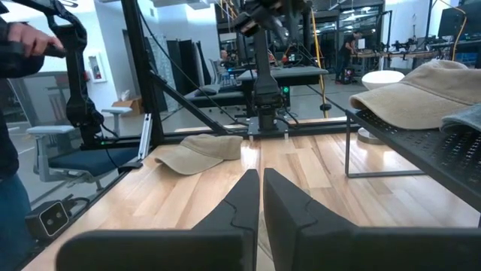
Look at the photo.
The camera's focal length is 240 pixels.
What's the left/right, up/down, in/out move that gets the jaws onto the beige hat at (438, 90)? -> right by 25.2 cm / up by 0.2 cm / forward by 22.3 cm
